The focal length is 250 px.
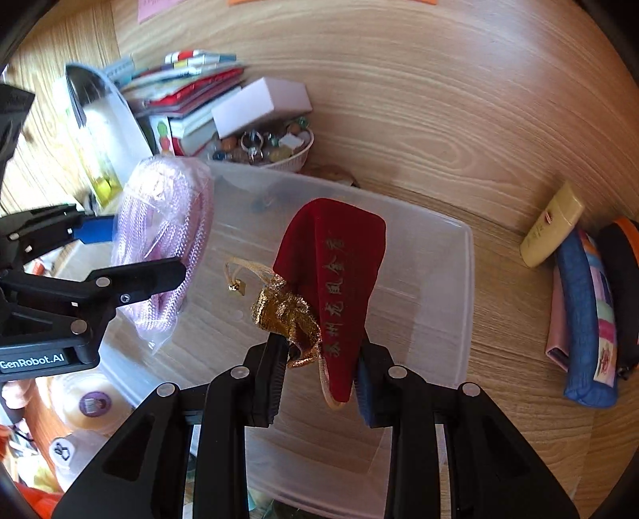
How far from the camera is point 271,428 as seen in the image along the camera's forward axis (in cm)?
13.1

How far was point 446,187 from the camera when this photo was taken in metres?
0.236

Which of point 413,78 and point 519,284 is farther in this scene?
point 519,284

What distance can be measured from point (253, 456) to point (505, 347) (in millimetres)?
208

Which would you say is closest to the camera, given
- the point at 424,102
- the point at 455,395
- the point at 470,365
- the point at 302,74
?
the point at 455,395

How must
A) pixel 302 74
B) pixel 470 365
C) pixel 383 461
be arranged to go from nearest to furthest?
pixel 383 461 < pixel 470 365 < pixel 302 74

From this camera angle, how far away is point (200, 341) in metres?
0.163

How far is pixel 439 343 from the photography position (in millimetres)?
162

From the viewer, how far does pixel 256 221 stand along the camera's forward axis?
191mm

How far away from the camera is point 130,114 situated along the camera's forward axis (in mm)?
142

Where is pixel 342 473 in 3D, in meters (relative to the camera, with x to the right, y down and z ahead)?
(0.017, 0.131, 0.114)

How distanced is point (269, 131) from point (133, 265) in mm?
177

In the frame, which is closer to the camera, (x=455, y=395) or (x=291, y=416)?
(x=455, y=395)

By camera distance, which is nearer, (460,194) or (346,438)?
(346,438)

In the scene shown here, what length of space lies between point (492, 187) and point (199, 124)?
1.017 ft

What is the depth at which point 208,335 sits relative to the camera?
165mm

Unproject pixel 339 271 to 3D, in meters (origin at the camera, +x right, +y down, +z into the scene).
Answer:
(0.009, 0.002, 0.091)

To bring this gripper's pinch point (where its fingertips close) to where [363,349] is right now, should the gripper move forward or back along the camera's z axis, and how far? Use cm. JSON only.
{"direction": "back", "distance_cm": 4.1}

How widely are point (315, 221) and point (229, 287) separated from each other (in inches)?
4.63

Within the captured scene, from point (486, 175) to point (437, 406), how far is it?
240mm

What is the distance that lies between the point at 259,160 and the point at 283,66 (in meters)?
0.118

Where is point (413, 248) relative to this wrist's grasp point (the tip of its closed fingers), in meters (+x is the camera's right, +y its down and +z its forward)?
(0.065, -0.048, 0.030)

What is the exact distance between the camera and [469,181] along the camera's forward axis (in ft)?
0.711

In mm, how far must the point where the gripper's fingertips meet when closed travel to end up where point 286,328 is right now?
33

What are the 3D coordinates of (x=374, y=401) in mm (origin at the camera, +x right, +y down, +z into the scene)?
(18, 43, 68)

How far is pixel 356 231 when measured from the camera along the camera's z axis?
96mm

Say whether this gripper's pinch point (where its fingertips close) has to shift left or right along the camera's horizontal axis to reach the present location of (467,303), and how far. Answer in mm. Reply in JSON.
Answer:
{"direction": "right", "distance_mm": 71}
